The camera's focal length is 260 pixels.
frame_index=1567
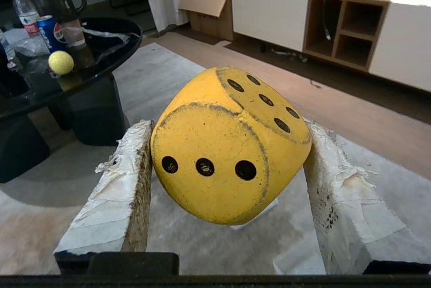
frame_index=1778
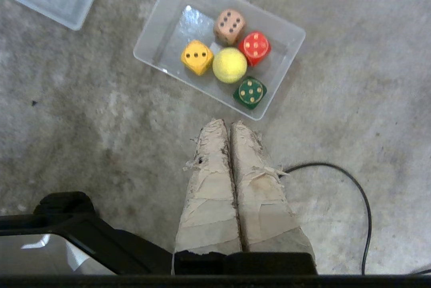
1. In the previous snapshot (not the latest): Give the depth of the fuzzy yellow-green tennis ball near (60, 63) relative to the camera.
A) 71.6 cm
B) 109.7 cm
A) 71.6 cm
